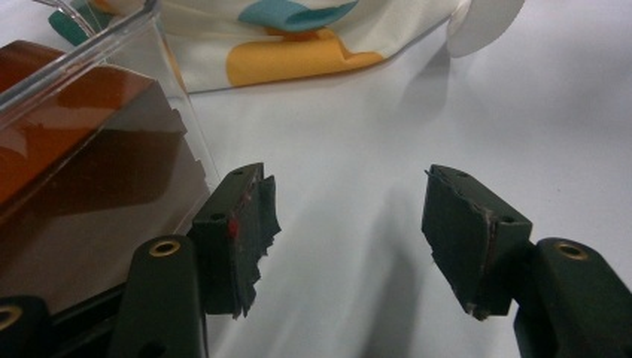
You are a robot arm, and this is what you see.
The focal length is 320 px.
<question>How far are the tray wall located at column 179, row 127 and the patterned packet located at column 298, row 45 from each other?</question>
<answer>9.4 cm</answer>
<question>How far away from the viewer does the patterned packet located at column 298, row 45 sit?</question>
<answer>16.3 cm</answer>
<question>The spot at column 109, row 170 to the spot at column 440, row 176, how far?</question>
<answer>8.3 cm</answer>
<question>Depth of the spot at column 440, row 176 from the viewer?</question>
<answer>8.8 cm</answer>
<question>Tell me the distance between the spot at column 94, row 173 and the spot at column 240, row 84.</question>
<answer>10.6 cm</answer>
